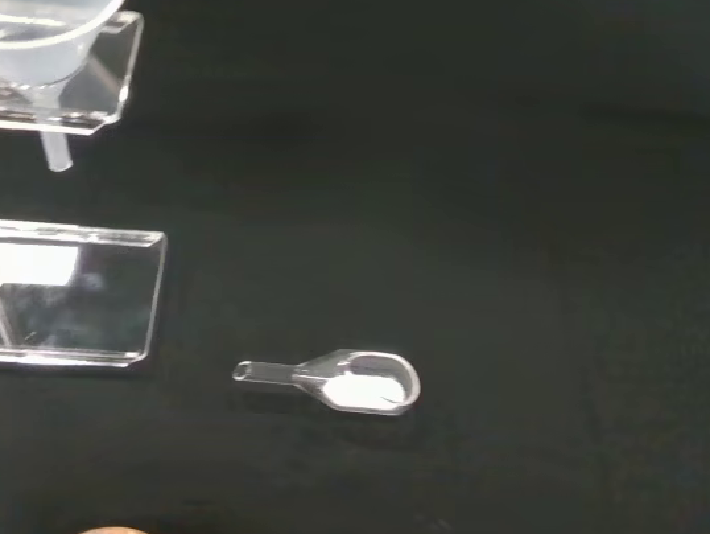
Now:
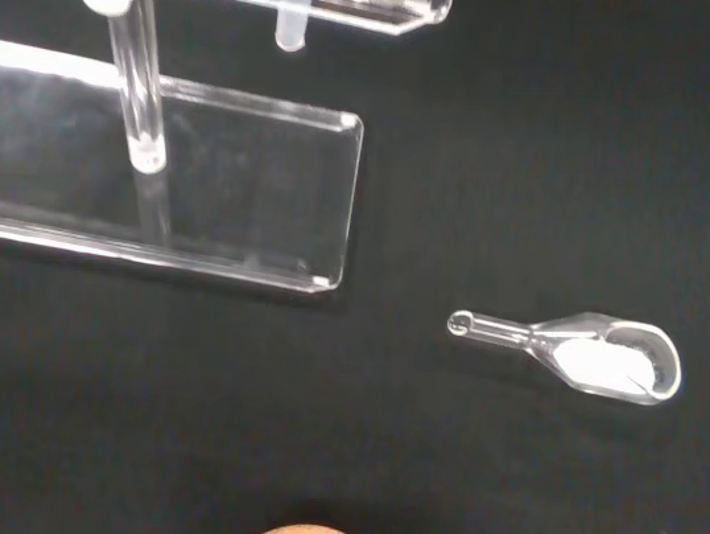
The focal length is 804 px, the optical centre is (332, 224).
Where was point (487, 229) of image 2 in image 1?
[268, 302]
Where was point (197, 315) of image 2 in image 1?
[29, 393]
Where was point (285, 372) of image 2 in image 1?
[102, 427]
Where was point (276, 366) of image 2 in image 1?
[95, 424]
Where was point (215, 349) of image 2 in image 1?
[44, 417]
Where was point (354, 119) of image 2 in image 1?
[160, 235]
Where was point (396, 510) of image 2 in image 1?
[195, 521]
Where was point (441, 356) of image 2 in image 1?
[232, 399]
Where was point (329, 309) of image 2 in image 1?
[142, 376]
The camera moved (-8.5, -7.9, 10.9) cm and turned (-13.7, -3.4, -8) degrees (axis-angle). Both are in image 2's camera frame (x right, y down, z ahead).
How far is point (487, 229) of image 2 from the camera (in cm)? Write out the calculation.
In image 1: (268, 302)
Lens distortion: small
With the camera's turn undone = (268, 302) rotated by (13.7, 3.4, 8) degrees = (319, 103)
Disparity in x = 319 − 487 = -168 px
Pixels from centre = 319 − 332 = -13 px
Depth = (focal length × move right − pixels from centre × move ahead) ÷ disparity = (804 × (-8.5) − (-13) × 10.9) ÷ (-168) = (-6834 − (-141.7)) ÷ (-168) = -6692.3 ÷ (-168) = 39.8 cm
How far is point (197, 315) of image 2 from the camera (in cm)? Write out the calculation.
In image 1: (29, 393)
Lens distortion: small
With the camera's turn undone = (29, 393) rotated by (13.7, 3.4, 8) degrees = (80, 159)
Disparity in y = 159 − 315 = -156 px
Pixels from centre = 159 − 224 = -65 px
Depth = (focal length × move down − pixels from centre × move ahead) ÷ disparity = (804 × (-7.9) − (-65) × 10.9) ÷ (-156) = (-6351.6 − (-708.5)) ÷ (-156) = -5643.1 ÷ (-156) = 36.2 cm
